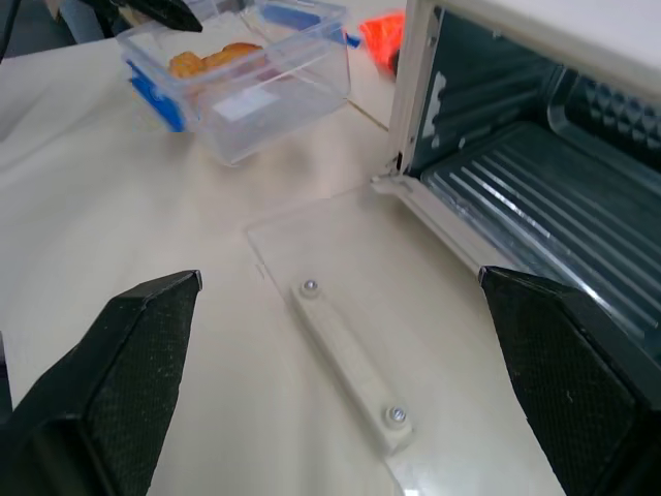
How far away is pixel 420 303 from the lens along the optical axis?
30.0cm

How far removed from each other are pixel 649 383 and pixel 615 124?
0.394 meters

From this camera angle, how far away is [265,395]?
259mm

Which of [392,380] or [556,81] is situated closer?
[392,380]

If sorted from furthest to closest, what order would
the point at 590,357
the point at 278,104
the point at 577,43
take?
the point at 278,104 → the point at 577,43 → the point at 590,357

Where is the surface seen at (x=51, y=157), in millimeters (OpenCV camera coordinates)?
(-291, -95, 429)

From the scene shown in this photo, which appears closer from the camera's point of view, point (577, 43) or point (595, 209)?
point (577, 43)

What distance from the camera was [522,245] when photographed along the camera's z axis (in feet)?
0.984

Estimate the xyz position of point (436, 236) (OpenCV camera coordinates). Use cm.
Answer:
(9.4, -0.9, 34.6)

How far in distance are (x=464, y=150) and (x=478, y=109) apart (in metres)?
0.038

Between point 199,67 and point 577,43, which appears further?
point 199,67

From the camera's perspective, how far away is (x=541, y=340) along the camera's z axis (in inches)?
2.98

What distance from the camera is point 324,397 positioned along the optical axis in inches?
10.11

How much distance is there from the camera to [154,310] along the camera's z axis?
2.95 inches

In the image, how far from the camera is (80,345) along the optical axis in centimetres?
6.4

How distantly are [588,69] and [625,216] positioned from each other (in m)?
0.168

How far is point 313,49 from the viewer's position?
322 millimetres

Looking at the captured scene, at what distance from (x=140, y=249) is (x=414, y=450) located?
26.1 cm

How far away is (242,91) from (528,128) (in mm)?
268

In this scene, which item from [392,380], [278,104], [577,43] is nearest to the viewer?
[577,43]

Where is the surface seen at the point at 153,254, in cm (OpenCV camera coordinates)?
(-14.3, 0.6, 34.0)

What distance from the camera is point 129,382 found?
0.212 feet

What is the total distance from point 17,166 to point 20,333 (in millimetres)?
215
